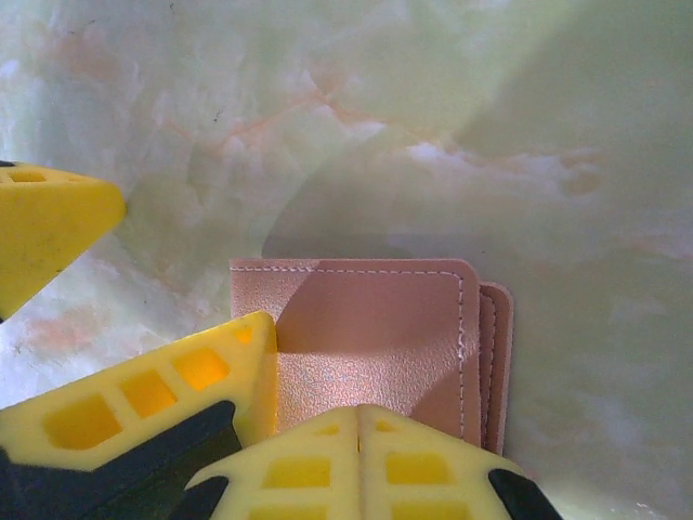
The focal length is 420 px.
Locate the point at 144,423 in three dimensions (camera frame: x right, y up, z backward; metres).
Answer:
(-0.037, -0.029, -0.075)

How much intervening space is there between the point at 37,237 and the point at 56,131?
0.241 ft

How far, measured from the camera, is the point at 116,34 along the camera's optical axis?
159 millimetres

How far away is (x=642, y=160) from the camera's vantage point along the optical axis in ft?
0.257

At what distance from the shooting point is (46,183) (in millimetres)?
144

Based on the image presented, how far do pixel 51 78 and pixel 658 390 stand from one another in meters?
0.248

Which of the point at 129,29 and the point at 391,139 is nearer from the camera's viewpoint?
the point at 391,139

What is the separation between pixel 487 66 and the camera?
9.1cm

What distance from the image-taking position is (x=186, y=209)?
149 millimetres

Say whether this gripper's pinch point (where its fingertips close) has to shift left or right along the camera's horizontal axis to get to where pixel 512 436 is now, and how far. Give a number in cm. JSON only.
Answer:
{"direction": "right", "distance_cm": 3.6}

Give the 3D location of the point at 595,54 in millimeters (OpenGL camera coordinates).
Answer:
(47, 40, -80)

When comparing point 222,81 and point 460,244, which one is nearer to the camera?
point 460,244

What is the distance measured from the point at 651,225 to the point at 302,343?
84 millimetres

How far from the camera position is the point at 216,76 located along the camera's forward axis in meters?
0.134

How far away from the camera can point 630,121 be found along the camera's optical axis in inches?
3.09

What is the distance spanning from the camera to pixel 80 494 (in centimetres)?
6.2

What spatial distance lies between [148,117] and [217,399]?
0.117 m

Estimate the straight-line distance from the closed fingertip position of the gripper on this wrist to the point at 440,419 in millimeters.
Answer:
20

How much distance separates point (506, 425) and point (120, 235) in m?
0.159

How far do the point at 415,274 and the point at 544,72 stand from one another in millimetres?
50

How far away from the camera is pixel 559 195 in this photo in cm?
8.6

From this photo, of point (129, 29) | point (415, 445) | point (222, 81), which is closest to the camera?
point (415, 445)

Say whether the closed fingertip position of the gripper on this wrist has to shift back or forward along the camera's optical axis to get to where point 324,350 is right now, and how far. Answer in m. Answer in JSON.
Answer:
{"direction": "forward", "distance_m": 0.019}

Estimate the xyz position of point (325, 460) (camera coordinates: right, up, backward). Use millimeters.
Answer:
(-4, -33, -70)

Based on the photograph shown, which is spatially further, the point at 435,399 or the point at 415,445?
the point at 435,399

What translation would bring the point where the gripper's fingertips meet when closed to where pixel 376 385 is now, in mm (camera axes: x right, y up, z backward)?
(5, 5, -13)

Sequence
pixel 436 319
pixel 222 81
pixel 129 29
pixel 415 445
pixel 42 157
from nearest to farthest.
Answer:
pixel 415 445
pixel 436 319
pixel 222 81
pixel 129 29
pixel 42 157
